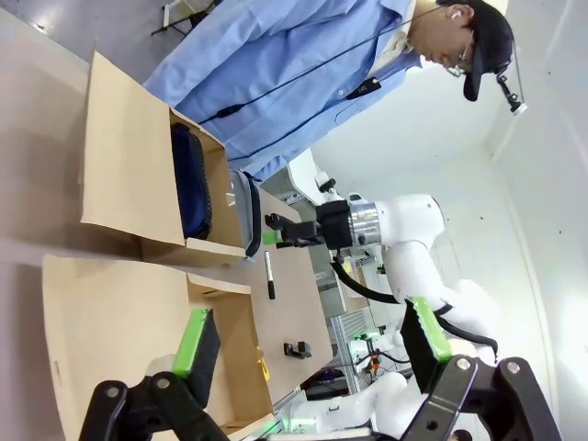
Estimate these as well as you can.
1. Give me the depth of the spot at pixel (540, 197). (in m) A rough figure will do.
2.41
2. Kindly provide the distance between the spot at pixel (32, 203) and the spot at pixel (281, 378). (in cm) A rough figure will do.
67
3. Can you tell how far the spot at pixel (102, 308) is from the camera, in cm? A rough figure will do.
30
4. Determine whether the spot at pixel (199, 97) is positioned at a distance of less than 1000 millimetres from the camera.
Yes.
